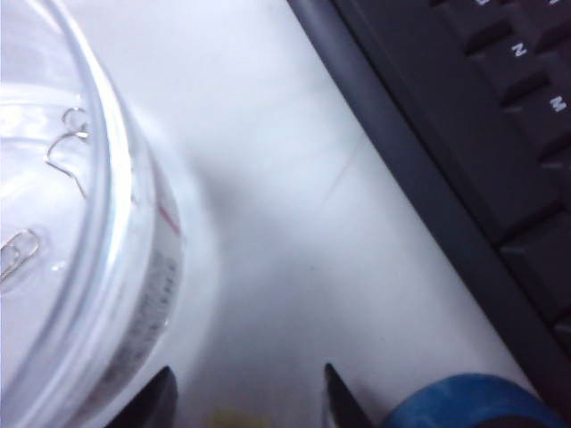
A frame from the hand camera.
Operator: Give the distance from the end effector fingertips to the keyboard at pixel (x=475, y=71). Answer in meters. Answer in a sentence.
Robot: Right now, the keyboard is 0.103 meters from the gripper tips.
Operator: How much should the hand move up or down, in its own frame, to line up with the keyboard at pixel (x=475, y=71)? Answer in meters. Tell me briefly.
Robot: It's 0.055 meters up in the gripper's frame.
